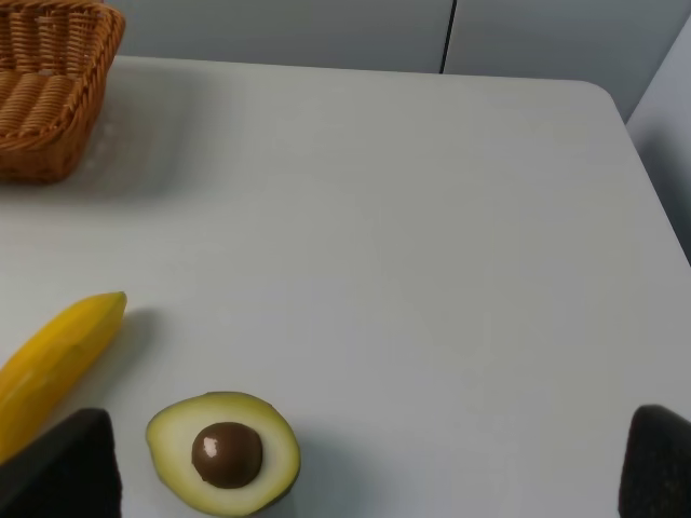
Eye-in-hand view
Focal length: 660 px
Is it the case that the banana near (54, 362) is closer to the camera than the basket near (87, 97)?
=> yep
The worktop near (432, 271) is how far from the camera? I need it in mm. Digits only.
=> 493
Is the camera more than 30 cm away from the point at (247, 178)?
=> yep
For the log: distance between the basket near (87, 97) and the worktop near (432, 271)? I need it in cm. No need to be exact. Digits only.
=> 29
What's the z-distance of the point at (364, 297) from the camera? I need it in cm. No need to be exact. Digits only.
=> 47
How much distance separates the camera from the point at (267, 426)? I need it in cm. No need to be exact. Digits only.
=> 35
